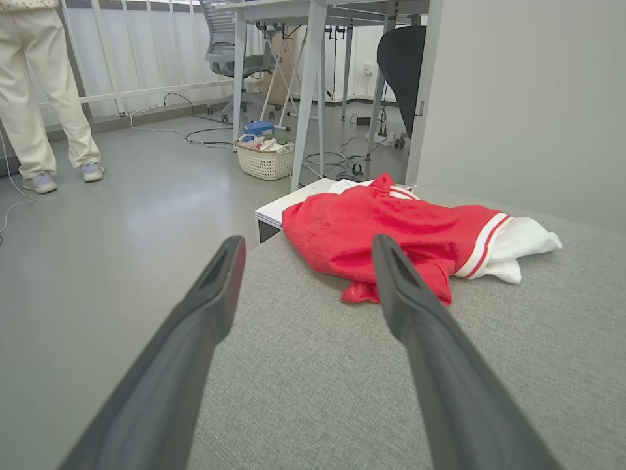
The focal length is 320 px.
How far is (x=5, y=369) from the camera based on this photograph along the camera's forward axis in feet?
2.164

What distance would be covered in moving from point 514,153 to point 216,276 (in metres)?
0.759

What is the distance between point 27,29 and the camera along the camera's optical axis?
1069mm

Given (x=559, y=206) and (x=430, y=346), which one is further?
(x=559, y=206)

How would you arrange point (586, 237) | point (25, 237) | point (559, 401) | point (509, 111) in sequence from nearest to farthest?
point (559, 401) → point (586, 237) → point (509, 111) → point (25, 237)

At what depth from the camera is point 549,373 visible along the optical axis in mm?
245

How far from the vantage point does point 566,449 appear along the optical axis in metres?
0.204

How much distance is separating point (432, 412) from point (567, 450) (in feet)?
0.724

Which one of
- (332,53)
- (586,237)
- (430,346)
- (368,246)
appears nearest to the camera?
(430,346)

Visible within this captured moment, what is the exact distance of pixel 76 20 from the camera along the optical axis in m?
1.982

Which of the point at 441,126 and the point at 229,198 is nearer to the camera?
the point at 441,126

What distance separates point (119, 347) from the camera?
0.725 meters

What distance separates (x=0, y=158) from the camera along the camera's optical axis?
4.985 feet

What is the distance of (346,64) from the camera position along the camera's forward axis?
2.404 meters

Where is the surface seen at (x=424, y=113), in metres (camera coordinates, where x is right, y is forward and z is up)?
(0.264, 0.754, 0.287)

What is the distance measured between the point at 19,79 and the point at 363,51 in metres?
2.569

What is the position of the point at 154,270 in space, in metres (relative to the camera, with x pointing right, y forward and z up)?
(-0.496, 0.968, -0.112)

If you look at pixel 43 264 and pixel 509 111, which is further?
pixel 43 264

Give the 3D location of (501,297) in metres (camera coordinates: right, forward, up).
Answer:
(0.178, 0.309, -0.060)

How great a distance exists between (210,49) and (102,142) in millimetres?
1114

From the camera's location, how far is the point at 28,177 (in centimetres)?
134.6

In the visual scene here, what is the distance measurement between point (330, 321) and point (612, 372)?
0.218m

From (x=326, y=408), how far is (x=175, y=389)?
8.03 inches
